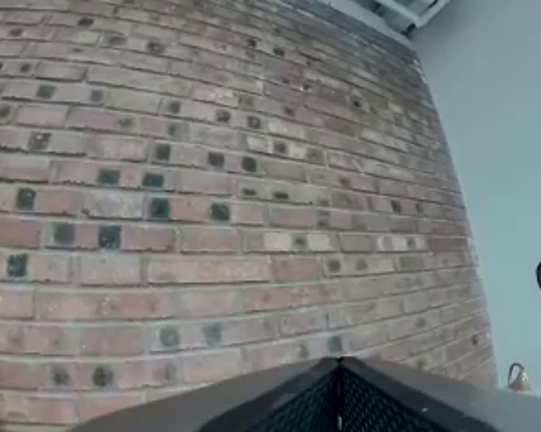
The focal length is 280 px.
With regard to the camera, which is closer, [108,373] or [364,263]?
[108,373]

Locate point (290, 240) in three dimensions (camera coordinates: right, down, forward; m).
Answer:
(0.043, 0.054, 0.606)

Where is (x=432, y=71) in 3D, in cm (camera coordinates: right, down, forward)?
(74.8, -72.2, 111.1)

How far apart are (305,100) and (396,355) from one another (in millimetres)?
736

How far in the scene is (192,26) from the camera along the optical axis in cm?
70.5

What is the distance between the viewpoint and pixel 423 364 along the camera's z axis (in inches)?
24.42

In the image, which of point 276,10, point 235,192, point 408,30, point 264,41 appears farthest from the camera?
point 408,30

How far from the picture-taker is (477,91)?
902 mm

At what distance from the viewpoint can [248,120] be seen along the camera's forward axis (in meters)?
0.67

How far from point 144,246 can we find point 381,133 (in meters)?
0.76

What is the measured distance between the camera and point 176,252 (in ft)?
1.70

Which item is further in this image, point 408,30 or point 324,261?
point 408,30

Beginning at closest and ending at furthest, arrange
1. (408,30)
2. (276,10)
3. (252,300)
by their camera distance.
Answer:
(252,300) < (276,10) < (408,30)

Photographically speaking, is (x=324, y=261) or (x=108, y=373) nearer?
(x=108, y=373)

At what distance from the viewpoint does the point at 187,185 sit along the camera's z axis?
0.56 m

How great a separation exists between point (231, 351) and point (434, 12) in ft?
4.77

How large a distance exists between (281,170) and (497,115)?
903 mm

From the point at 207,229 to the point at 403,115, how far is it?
2.767 feet

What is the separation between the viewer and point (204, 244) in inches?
21.26

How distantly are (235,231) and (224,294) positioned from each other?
0.13 meters

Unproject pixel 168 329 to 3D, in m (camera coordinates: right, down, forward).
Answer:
(-0.182, 0.193, 0.468)

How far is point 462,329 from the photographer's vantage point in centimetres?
71.3

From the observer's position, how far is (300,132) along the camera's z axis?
2.358 ft
